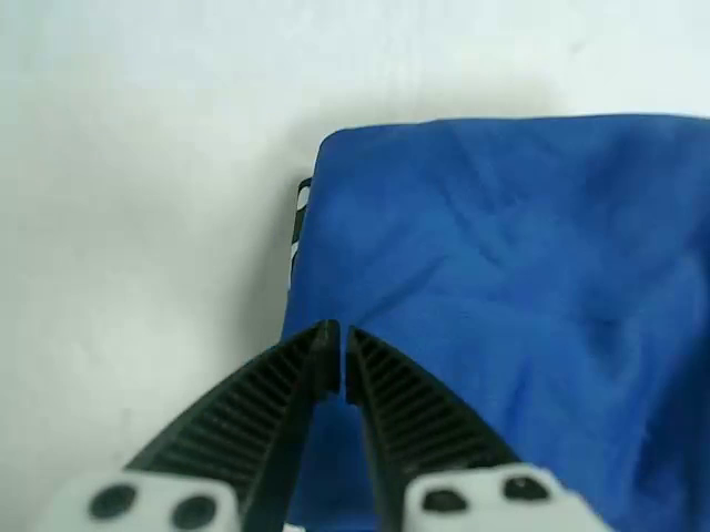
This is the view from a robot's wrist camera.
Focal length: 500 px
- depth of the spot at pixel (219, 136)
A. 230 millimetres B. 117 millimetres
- A
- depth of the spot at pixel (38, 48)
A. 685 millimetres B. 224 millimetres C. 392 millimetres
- B
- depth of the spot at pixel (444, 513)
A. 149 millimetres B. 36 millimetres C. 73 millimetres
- C
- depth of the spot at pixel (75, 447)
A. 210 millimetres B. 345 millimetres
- A
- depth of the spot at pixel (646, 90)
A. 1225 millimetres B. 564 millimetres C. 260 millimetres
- C
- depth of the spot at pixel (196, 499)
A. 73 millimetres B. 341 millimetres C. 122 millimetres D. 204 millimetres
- A
